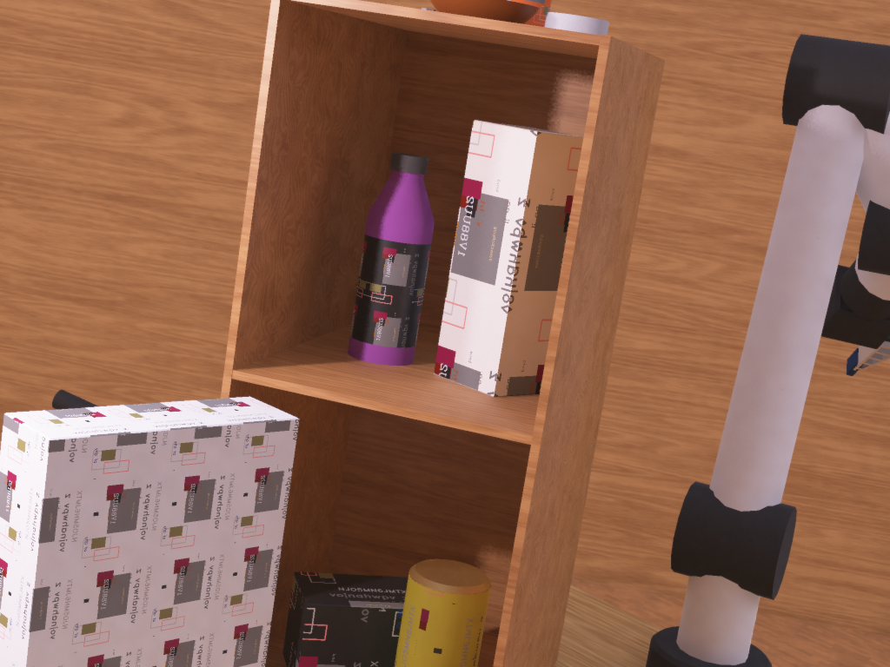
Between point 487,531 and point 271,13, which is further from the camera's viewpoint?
point 487,531

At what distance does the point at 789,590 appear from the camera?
12.108 ft

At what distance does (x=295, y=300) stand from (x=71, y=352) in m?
2.846

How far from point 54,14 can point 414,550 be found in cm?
275.2

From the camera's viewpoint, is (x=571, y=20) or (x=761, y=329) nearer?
(x=571, y=20)

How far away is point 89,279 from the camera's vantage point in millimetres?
3755

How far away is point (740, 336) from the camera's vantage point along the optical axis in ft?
11.784

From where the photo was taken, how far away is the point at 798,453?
362.7 cm

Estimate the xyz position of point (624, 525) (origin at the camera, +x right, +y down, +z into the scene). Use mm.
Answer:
(483, 518, 3710)

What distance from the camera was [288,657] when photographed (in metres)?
1.162

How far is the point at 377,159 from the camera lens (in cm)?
123.0

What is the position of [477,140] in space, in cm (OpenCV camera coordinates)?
(2.5, -14.8, 105.5)

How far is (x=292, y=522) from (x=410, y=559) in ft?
0.511

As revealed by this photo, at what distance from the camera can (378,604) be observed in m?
1.128

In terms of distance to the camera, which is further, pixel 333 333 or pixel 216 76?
pixel 216 76

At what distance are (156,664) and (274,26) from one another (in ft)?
1.439

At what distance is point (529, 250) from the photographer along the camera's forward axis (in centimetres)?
103.6

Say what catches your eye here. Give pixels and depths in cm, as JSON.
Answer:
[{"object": "bottle", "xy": [394, 267], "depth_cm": 108.7}]
